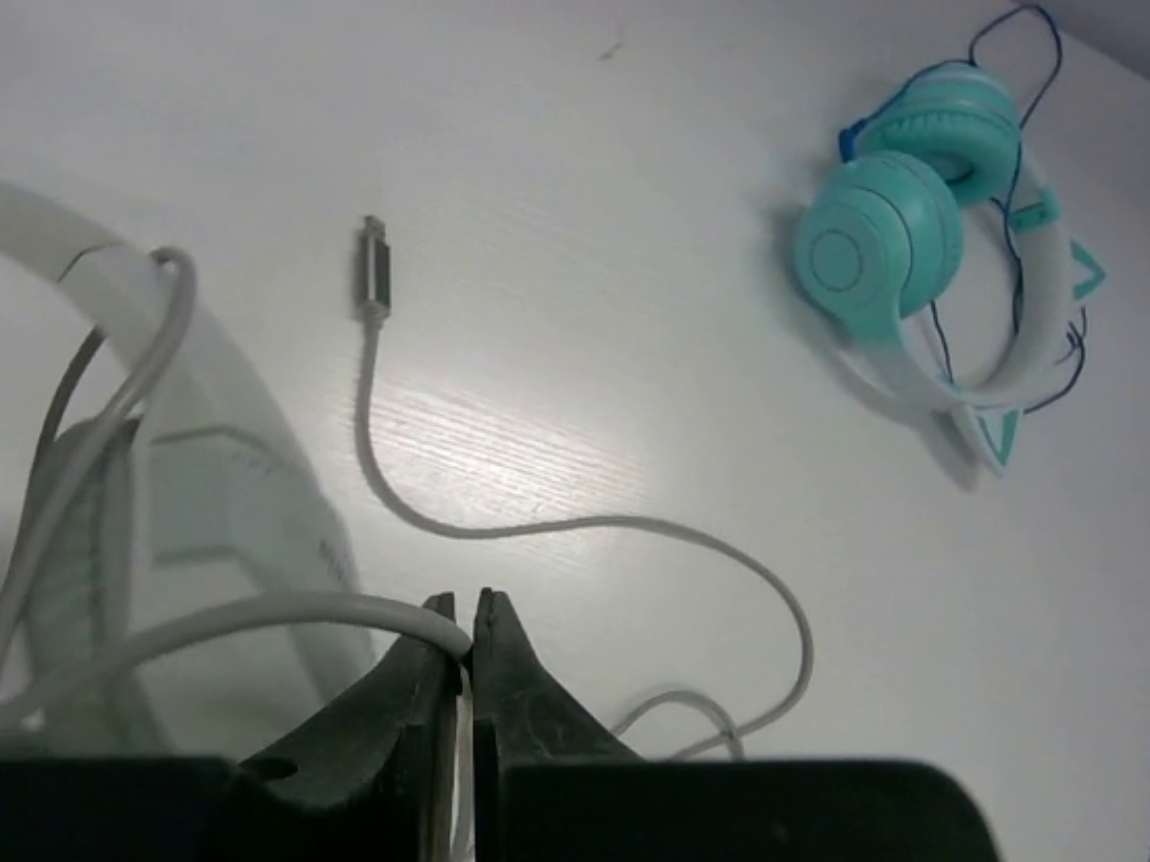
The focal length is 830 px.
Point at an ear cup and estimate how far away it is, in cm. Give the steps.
Pixel: (955, 119)
Opposite edges: (896, 98), (1015, 161)
Apparent size = √((1015 - 896)² + (161 - 98)²) = 135 px
Real size ≈ 7.6 cm
Depth = focal length · real size / apparent size = 830 · 7.6 / 135 = 46.7 cm
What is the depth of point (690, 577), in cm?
42.9
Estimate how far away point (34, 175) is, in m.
0.364
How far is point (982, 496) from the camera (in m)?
0.495
